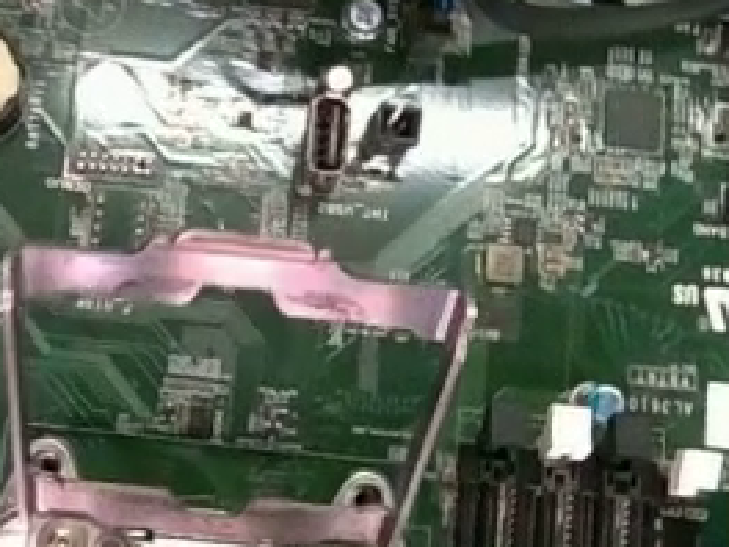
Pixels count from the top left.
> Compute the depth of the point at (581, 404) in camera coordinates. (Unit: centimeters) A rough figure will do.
20
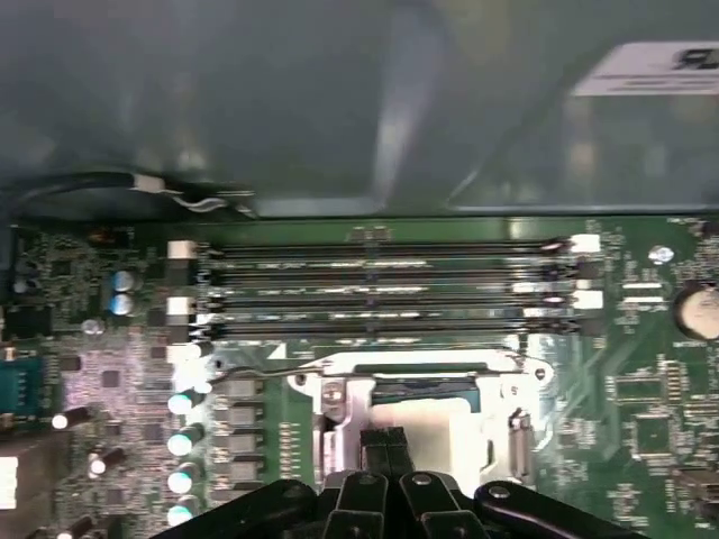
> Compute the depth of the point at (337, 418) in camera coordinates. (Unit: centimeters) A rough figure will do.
17
